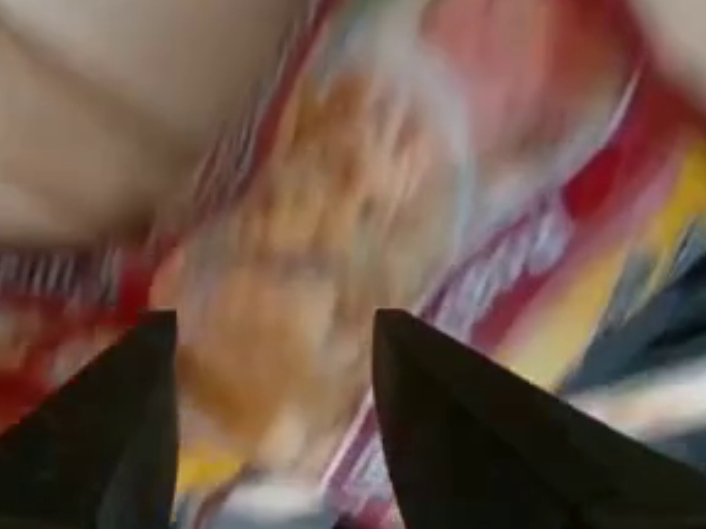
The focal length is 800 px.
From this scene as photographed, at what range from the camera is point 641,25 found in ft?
0.509

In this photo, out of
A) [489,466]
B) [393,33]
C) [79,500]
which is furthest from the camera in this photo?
[393,33]

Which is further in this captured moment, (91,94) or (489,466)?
(91,94)

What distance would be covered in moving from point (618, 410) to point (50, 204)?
16.2 cm

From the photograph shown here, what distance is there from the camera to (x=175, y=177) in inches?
7.02

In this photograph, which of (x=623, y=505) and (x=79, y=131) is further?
(x=79, y=131)

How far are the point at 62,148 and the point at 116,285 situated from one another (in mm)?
47

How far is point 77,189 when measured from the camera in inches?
7.02

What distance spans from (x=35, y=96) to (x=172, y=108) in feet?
0.092

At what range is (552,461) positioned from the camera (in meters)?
0.071

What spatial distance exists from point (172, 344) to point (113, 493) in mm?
33

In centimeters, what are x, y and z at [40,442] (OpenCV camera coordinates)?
(-2.7, 1.5, 6.5)

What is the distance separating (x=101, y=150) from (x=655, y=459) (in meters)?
0.131

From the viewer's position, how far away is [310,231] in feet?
0.485

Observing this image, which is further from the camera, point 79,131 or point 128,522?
point 79,131

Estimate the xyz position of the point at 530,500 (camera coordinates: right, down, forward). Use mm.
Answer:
(14, 19, 71)

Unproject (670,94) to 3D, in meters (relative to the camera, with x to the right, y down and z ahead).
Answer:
(0.062, -0.034, 0.168)

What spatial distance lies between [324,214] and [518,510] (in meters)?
0.082

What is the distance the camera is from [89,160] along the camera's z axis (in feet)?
0.558

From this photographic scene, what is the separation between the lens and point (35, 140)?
0.533 feet

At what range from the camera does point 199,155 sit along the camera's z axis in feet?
0.565

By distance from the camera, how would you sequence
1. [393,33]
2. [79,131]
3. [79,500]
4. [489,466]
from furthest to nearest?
[79,131] → [393,33] → [489,466] → [79,500]

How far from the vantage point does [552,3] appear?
14.1 centimetres
